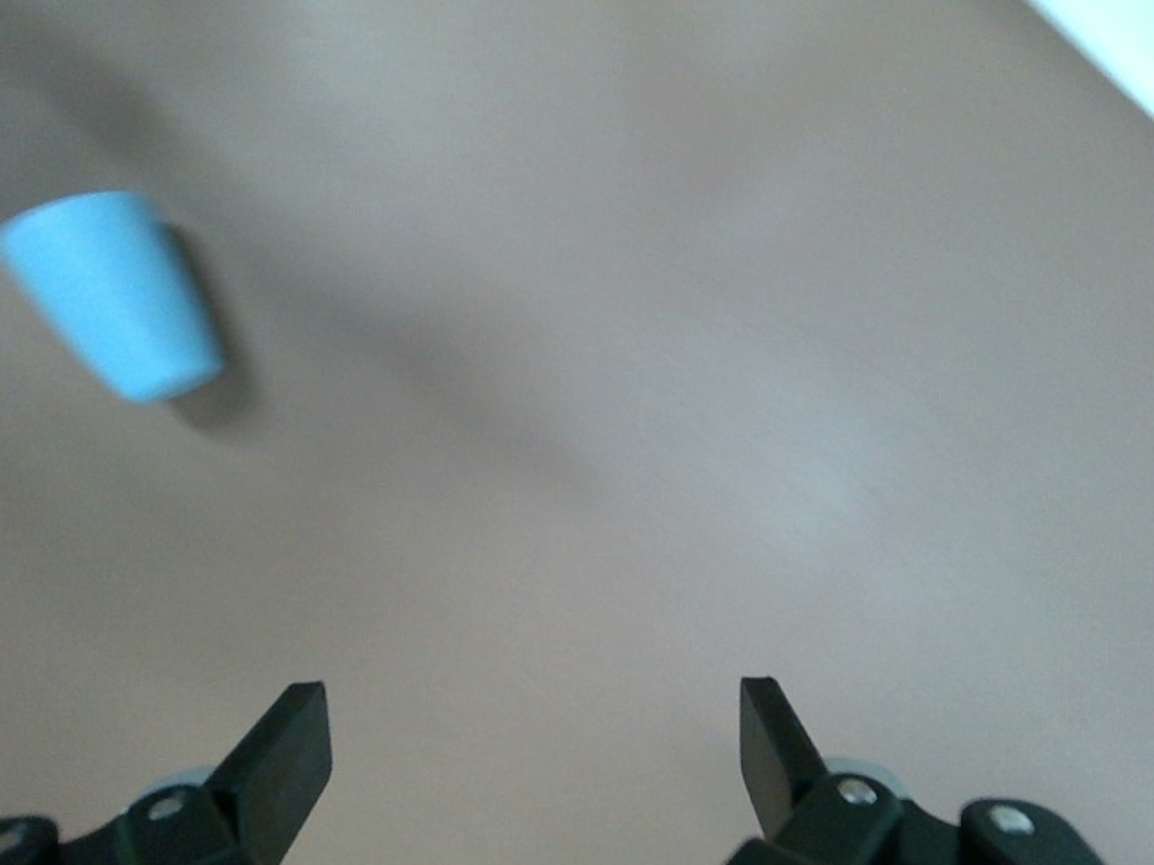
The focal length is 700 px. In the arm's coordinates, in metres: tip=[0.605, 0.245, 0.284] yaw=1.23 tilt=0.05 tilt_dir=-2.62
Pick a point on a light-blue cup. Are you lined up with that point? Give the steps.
Light-blue cup: pixel (94, 260)
Going straight down, the gripper lands at: (577, 492)
Offset right in the image ≈ -0.254 m
Offset up in the image ≈ 0.139 m
Image right, in the arm's axes = (cos(yaw), sin(yaw)) = (cos(1.23), sin(1.23)) = (0.334, 0.942)
Image up, in the arm's axes = (-sin(yaw), cos(yaw)) = (-0.942, 0.334)
Move = offset right · image right + offset up · image up = -0.254 · (0.334, 0.942) + 0.139 · (-0.942, 0.334) = (-0.216, -0.193) m
Target = tip + move = (0.605, 0.245) + (-0.216, -0.193) = (0.389, 0.052) m
Length of the move = √((-0.216)² + (-0.193)²) = 0.290 m
Lined up (within 0.02 m)? 0.290 ≥ 0.02, so no
